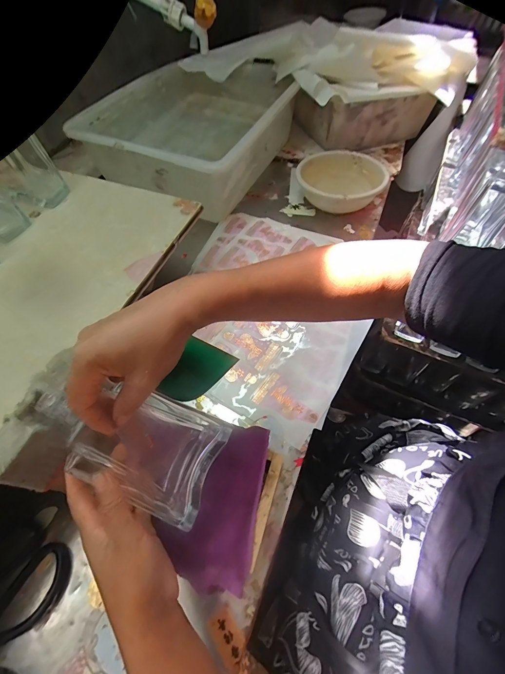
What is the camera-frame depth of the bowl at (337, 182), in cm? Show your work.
Opposite edges: (296, 177), (390, 177)
Real size across the line of sight ≈ 21.3 cm
Size in pixels = 390 - 296 = 94 px
Focal length ≈ 300 px
Depth = focal length · real size / size in pixels = 300 · 21.3 / 94 = 68.0 cm
